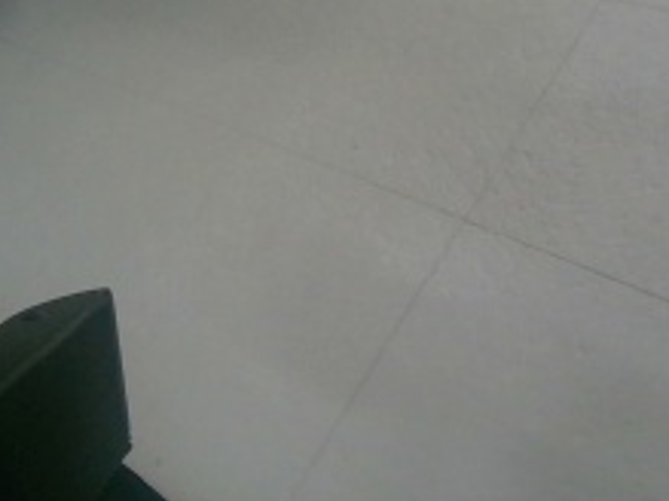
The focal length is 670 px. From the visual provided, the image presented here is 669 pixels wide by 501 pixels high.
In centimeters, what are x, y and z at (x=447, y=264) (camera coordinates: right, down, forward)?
(3.3, 0.4, 18.8)

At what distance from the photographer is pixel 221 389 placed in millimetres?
196

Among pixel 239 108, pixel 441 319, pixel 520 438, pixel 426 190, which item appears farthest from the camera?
pixel 239 108

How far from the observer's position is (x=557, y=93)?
0.203 meters

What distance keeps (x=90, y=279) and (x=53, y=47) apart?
133mm

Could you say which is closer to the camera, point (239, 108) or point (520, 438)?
point (520, 438)

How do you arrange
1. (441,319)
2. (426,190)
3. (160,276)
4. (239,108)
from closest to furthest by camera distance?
1. (441,319)
2. (426,190)
3. (160,276)
4. (239,108)

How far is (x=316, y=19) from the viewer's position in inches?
10.18

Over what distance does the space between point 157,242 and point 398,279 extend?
0.293 ft

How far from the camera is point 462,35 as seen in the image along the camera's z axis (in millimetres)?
228

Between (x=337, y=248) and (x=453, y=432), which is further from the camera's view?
(x=337, y=248)

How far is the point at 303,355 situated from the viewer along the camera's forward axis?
0.191m

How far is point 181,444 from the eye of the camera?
19.2 centimetres

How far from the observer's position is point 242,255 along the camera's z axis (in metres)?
0.217

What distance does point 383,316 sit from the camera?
0.188 meters

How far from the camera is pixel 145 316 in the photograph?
8.64 inches

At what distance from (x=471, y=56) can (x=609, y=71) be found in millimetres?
46

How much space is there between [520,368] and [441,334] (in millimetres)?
24

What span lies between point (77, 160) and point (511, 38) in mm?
170

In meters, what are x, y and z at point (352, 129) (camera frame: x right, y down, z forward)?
(0.007, -0.040, 0.225)

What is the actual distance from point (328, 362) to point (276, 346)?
0.058ft

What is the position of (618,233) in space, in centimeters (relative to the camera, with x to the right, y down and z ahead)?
(7.7, -0.5, 17.4)

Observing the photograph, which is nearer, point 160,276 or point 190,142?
point 160,276
